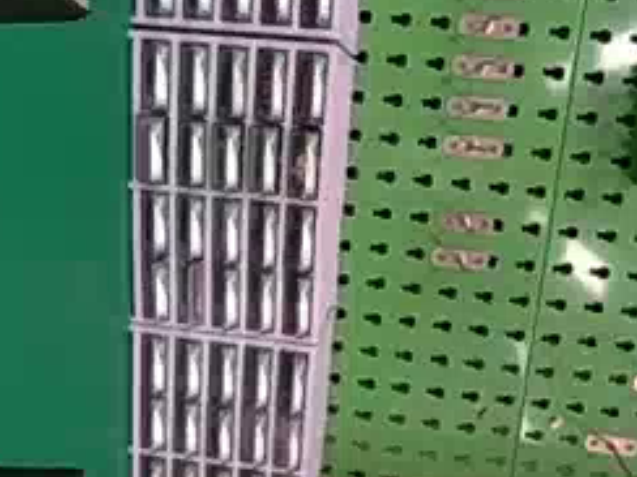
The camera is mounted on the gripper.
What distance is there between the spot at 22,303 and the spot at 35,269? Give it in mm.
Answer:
32 mm.
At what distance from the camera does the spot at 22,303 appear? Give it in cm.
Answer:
50.5 cm.
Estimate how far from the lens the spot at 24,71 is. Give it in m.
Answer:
0.498 m.
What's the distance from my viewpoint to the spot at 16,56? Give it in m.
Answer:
0.489 m.
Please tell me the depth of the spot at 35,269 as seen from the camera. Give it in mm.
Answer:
520 mm.
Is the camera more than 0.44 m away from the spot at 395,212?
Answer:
Yes.
